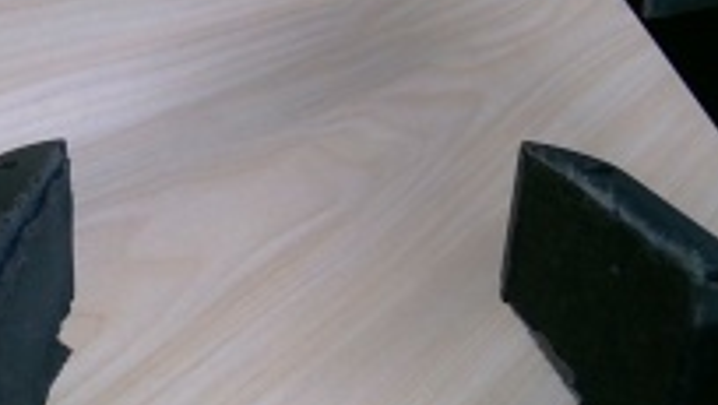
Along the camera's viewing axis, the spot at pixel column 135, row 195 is 25 cm out.
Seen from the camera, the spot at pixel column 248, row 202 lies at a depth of 28 cm.
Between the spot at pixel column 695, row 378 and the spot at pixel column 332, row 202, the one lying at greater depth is the spot at pixel column 332, row 202.
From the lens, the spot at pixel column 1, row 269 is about 7 cm away.
